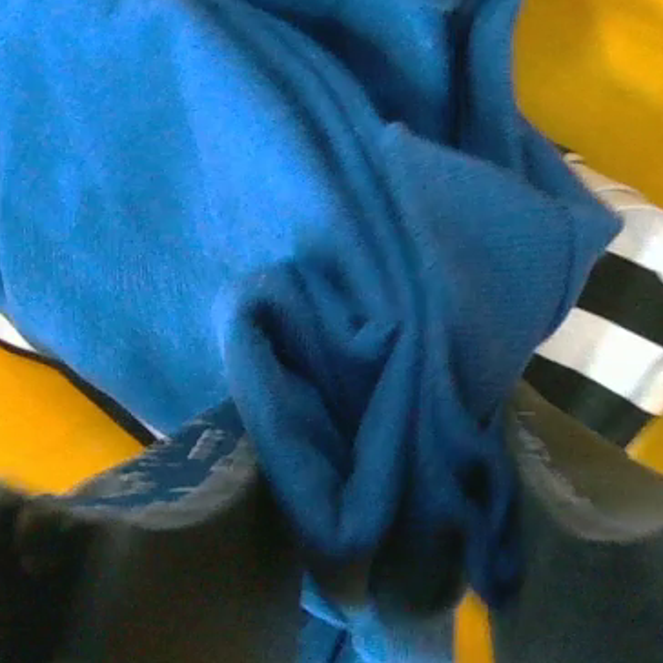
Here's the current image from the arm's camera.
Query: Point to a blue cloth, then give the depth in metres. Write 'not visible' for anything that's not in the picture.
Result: (177, 153), 0.126 meters
